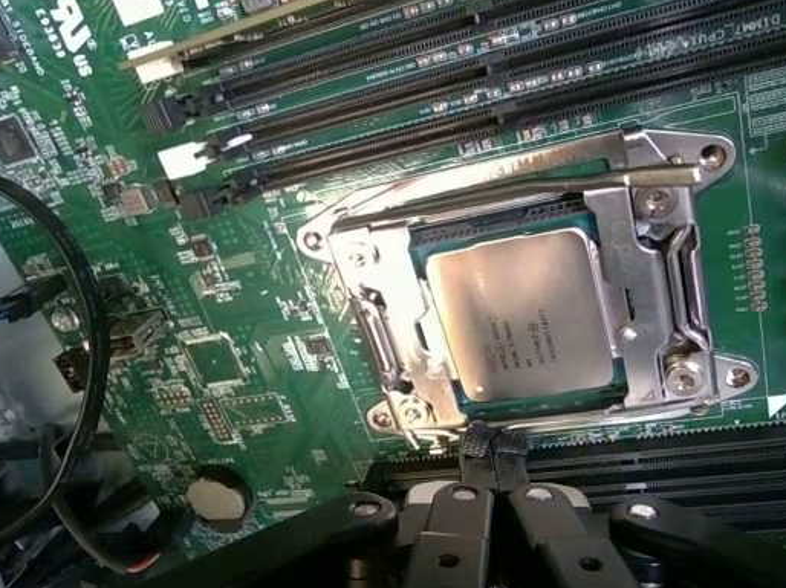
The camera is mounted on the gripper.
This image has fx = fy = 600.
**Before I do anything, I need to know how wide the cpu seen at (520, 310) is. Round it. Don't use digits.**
Four centimetres

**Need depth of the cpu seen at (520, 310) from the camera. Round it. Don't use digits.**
Fourteen centimetres

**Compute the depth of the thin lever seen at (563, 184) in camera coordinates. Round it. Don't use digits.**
Thirteen centimetres

